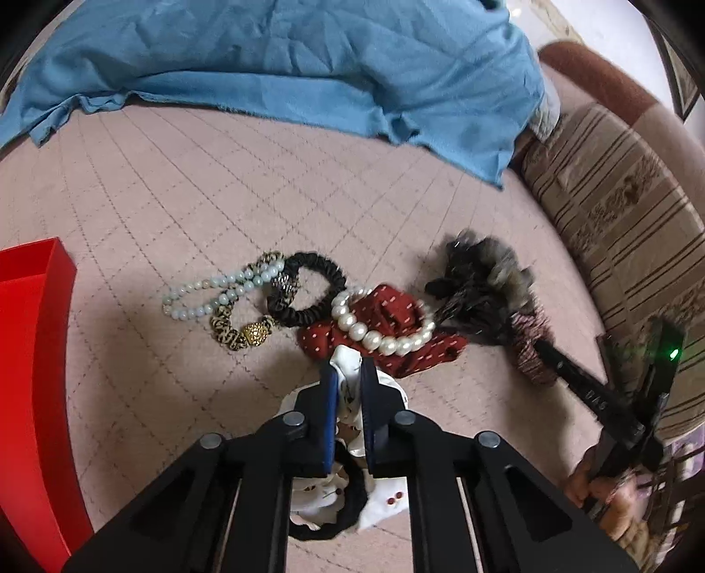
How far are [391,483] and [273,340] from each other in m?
0.10

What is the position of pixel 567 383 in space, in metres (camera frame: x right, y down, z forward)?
(0.177, 0.071, 0.158)

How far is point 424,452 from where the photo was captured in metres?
0.06

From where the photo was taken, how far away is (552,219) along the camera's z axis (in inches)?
18.79

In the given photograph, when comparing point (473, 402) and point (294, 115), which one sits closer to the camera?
point (473, 402)

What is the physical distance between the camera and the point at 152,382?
0.372 feet

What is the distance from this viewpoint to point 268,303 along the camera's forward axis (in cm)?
15.0

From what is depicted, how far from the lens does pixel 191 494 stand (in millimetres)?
43

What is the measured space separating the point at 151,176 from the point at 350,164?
0.20 metres

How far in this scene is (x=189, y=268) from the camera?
152 mm

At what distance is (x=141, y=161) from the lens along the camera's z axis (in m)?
0.17

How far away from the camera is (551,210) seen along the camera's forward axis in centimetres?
47.0

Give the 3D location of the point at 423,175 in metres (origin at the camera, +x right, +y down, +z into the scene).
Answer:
(0.095, -0.155, 0.316)

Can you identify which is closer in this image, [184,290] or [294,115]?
[184,290]

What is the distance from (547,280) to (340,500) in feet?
1.28

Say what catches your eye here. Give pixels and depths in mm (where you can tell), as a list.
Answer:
- blue cloth (282, 57)
- pale bead necklace (212, 293)
- striped cushion (617, 199)
- dark red dotted scrunchie (388, 318): 144 mm
- red box (31, 353)
- white dotted scrunchie (348, 445): 106 mm

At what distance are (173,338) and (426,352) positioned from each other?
0.15 meters

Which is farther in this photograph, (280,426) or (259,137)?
(259,137)
